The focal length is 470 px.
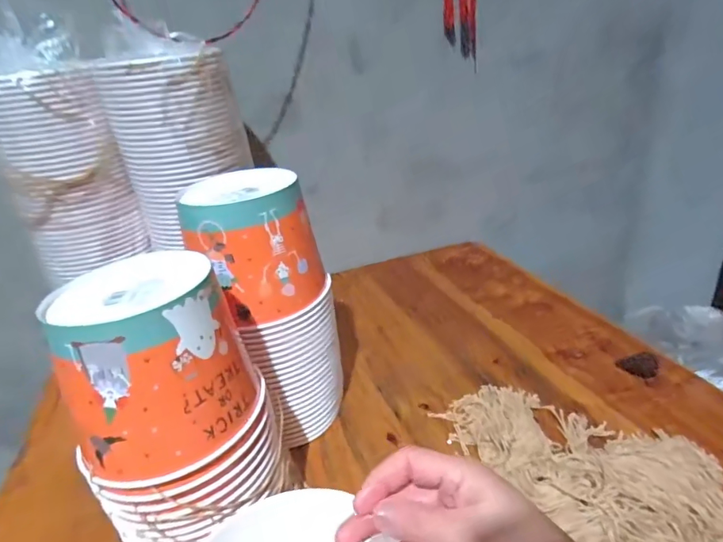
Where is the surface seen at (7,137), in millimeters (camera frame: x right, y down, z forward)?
(-445, -168, 585)

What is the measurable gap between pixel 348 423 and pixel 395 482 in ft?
1.044

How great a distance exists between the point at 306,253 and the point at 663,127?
0.948 m

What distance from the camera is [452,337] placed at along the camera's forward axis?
73.9cm

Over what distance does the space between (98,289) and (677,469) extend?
554mm

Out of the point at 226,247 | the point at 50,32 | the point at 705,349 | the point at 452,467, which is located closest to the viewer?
the point at 452,467

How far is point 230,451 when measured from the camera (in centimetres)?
40.0

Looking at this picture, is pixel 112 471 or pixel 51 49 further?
pixel 51 49

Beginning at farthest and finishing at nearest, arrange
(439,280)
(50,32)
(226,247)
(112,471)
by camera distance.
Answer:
(439,280) → (50,32) → (226,247) → (112,471)

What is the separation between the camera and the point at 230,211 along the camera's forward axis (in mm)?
458

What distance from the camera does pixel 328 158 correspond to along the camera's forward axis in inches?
36.21

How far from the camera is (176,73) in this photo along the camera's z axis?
57.6cm

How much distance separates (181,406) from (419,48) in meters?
0.784

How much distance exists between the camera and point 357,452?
553mm

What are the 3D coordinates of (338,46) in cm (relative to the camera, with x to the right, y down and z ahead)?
(-4.2, -40.1, 83.0)

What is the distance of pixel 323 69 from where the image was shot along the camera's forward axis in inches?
33.10

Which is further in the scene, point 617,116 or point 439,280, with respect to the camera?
point 617,116

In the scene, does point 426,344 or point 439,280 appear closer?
point 426,344

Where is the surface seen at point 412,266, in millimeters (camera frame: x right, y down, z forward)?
(107, -9, 970)

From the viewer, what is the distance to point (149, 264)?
0.421m

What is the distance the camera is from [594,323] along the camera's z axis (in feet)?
2.347

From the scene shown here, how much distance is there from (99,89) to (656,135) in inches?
43.68

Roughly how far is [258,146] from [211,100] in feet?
0.742
